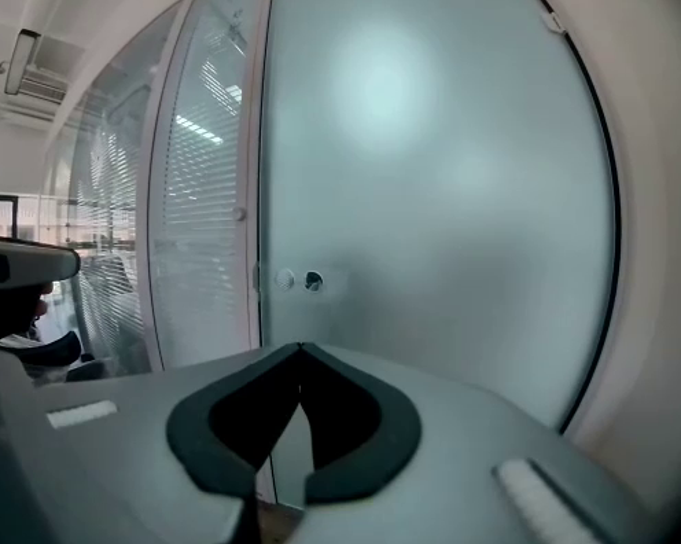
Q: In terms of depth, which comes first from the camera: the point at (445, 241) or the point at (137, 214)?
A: point at (445, 241)
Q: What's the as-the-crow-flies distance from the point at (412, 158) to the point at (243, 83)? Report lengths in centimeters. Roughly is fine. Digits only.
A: 44
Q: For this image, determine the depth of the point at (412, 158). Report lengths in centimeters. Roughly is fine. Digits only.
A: 34
